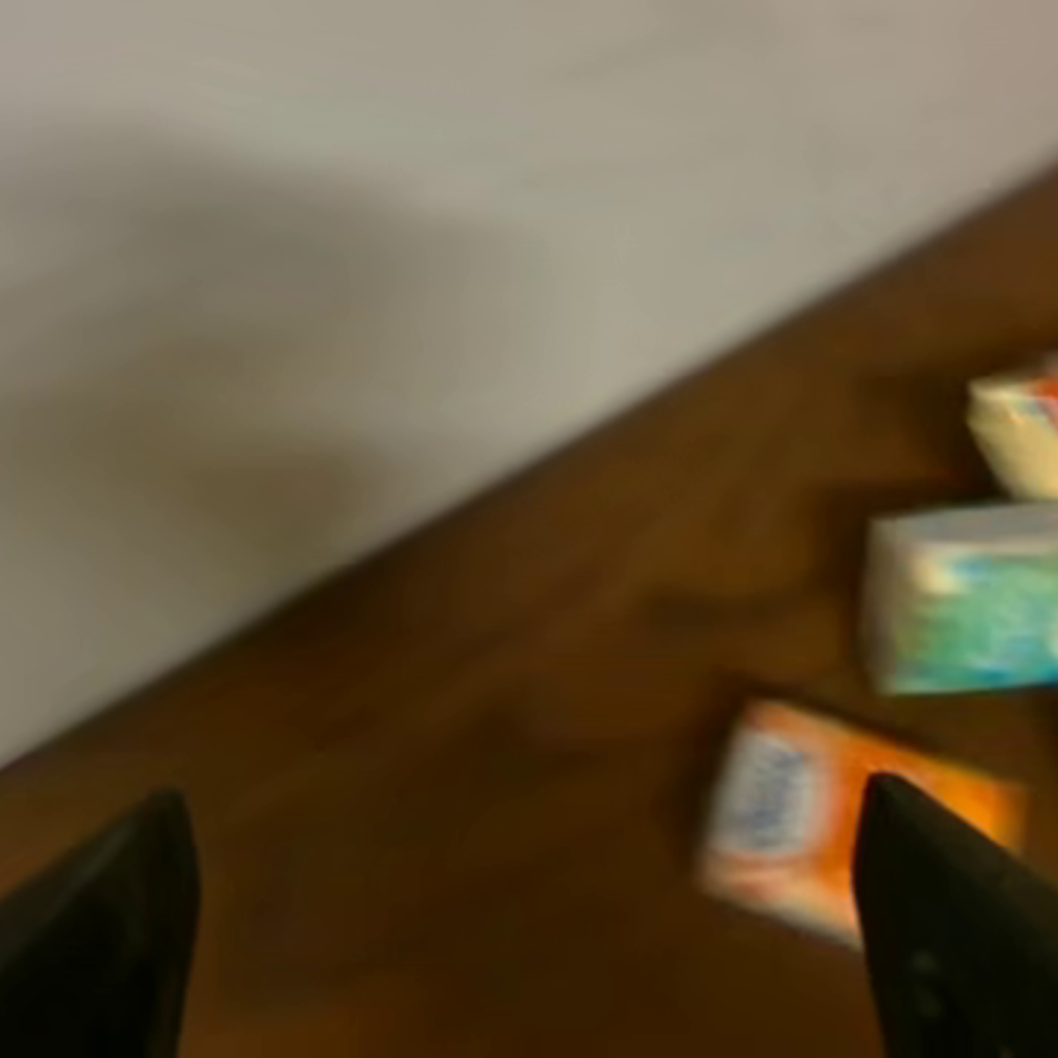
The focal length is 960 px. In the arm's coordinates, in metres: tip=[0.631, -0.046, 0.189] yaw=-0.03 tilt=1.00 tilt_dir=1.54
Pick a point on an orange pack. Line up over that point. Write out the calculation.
Orange pack: at (803, 762)
Spot straight below the gripper: (509, 1038)
Offset right in the picture: about 0.081 m
Offset up in the picture: about 0.065 m
Picture right, in the arm's axes = (cos(yaw), sin(yaw)) = (cos(-0.03), sin(-0.03)) = (1.000, -0.030)
Picture up, in the arm's axes = (-sin(yaw), cos(yaw)) = (0.030, 1.000)
Move = offset right * picture right + offset up * picture up = 0.081 * (1.000, -0.030) + 0.065 * (0.030, 1.000) = (0.083, 0.063) m
Goal = tip + move = (0.631, -0.046) + (0.083, 0.063) = (0.714, 0.017) m
Distance to move = sqrt(0.083^2 + 0.063^2) = 0.104 m
Already lined up (within 0.02 m)? 0.104 >= 0.02, so no
